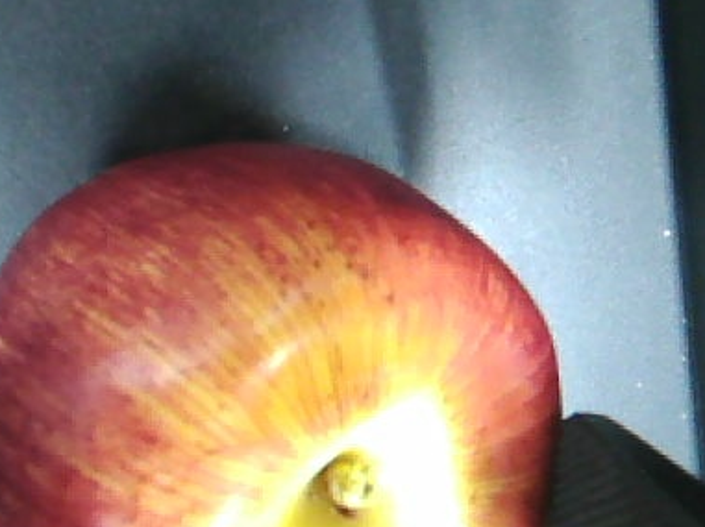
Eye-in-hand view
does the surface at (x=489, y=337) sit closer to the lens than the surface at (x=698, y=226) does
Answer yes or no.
Yes

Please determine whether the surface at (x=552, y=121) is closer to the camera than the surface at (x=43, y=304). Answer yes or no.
No

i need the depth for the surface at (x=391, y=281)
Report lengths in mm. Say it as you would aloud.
One hundred millimetres

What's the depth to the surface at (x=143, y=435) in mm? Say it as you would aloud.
Ninety-two millimetres

